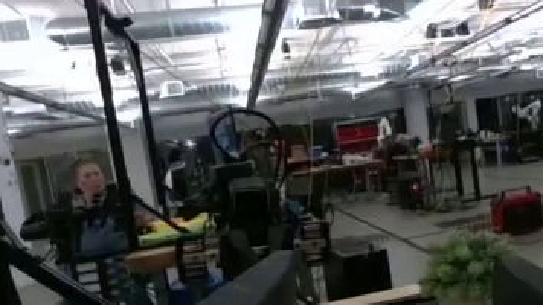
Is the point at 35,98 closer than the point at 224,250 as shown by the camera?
No

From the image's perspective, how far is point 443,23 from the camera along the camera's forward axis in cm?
554.0

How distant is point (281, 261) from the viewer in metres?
0.098

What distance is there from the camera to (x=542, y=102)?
519.3 cm

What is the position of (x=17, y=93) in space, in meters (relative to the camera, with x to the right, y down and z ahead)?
(-2.339, -0.531, 5.137)

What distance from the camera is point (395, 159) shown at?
5.666m

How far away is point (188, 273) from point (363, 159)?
522.7cm

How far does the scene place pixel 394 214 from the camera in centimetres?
562.8

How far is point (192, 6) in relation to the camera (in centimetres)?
535.1

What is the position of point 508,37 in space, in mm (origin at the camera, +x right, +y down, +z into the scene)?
(2708, -1333, 5386)

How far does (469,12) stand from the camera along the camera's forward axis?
17.954 ft

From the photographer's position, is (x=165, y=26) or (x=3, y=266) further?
(x=165, y=26)

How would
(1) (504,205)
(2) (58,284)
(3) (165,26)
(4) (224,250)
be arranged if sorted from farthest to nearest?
(3) (165,26), (1) (504,205), (2) (58,284), (4) (224,250)

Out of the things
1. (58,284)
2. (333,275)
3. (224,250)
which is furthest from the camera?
(333,275)

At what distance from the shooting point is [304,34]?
573.7cm

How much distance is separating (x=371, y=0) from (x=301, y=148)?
1840 millimetres

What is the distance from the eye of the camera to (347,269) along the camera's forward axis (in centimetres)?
253.0

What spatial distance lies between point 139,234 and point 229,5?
3637 millimetres

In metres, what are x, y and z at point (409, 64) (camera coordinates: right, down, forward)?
(1.611, -1.023, 5.654)

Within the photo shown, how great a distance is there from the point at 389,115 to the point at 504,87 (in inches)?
52.96

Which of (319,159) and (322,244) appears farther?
(319,159)

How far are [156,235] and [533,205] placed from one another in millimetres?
4023

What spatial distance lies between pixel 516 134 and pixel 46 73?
16.205ft
